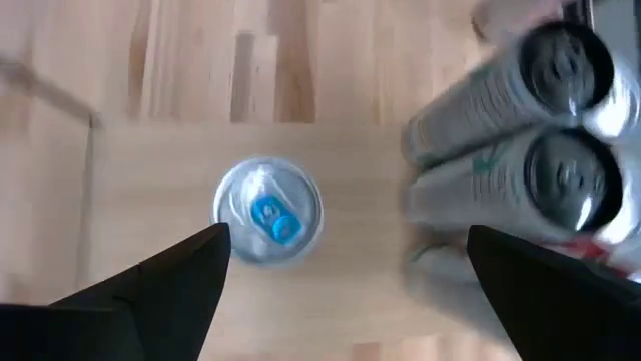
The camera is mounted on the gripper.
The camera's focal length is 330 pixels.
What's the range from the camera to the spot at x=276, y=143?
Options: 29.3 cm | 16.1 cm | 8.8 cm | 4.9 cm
29.3 cm
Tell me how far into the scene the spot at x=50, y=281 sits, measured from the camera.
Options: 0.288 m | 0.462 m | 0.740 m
0.288 m
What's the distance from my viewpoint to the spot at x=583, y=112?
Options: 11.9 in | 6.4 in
6.4 in
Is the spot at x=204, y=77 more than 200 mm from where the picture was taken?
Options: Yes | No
Yes
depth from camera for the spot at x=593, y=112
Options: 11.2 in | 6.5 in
6.5 in
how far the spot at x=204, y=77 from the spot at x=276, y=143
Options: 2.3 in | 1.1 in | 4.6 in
4.6 in
